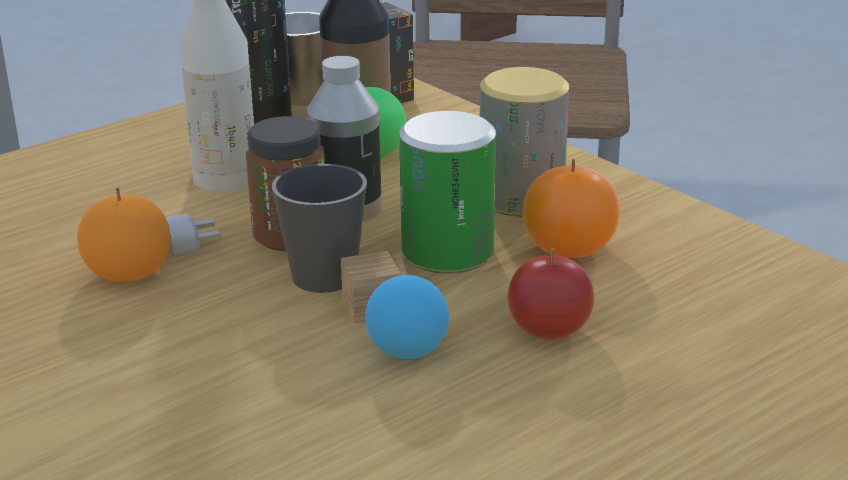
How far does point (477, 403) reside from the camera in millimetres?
856

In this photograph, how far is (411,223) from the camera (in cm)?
100.0

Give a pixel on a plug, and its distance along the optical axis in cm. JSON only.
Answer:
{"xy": [188, 233], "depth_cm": 103.3}

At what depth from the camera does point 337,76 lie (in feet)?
3.42

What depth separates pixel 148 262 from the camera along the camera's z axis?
0.98m

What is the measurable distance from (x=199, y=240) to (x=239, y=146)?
12.4 cm

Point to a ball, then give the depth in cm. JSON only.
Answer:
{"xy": [407, 317], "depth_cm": 86.9}

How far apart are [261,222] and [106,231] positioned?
12.8 cm

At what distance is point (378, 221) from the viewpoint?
109.1cm

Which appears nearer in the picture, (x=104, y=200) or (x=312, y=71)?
(x=104, y=200)

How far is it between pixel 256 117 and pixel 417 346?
43.3cm

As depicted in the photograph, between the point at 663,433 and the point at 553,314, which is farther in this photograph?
the point at 553,314

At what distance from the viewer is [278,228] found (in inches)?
40.54

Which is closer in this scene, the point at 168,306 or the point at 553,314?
the point at 553,314

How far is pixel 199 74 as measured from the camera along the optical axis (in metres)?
1.10

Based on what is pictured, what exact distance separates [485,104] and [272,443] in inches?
14.71

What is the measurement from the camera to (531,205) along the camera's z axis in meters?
1.01

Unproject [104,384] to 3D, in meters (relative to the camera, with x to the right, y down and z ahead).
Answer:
(-0.218, 0.099, 0.881)

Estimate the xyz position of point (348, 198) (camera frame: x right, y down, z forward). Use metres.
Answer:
(-0.055, -0.030, 0.948)
